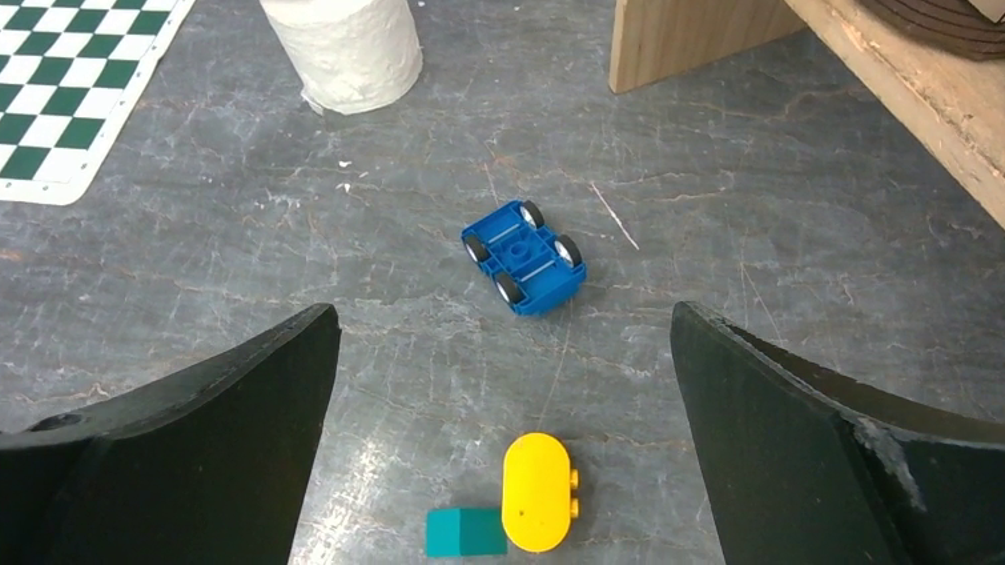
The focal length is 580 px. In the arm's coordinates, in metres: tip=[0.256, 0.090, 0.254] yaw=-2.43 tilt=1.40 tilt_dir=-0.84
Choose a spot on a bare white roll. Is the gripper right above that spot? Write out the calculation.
Bare white roll: pixel (345, 24)
Going straight down, the gripper lands at: (537, 458)
Error right in the picture: about -0.138 m
Error up in the picture: about 0.305 m
Picture right, in the arm's axes = (cos(yaw), sin(yaw)) = (cos(-2.43), sin(-2.43)) = (-0.757, -0.653)
Picture up, in the arm's axes = (-sin(yaw), cos(yaw)) = (0.653, -0.757)
Move = error right * picture right + error up * picture up = -0.138 * (-0.757, -0.653) + 0.305 * (0.653, -0.757) = (0.304, -0.141) m
Target = tip + move = (0.256, 0.090) + (0.304, -0.141) = (0.560, -0.051) m
Distance to move = sqrt(0.304^2 + (-0.141)^2) = 0.335 m
Lined up (within 0.02 m)? 0.335 >= 0.02, so no
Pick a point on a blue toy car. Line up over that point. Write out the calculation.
Blue toy car: pixel (530, 259)
Going straight down, the gripper lands at: (537, 458)
Error right in the picture: about -0.003 m
Error up in the picture: about 0.132 m
Picture right, in the arm's axes = (cos(yaw), sin(yaw)) = (cos(-2.43), sin(-2.43)) = (-0.757, -0.653)
Picture up, in the arm's axes = (-sin(yaw), cos(yaw)) = (0.653, -0.757)
Move = error right * picture right + error up * picture up = -0.003 * (-0.757, -0.653) + 0.132 * (0.653, -0.757) = (0.088, -0.098) m
Target = tip + move = (0.256, 0.090) + (0.088, -0.098) = (0.344, -0.008) m
Distance to move = sqrt(0.088^2 + (-0.098)^2) = 0.132 m
Lined up to begin with (within 0.02 m)? 0.132 >= 0.02, so no
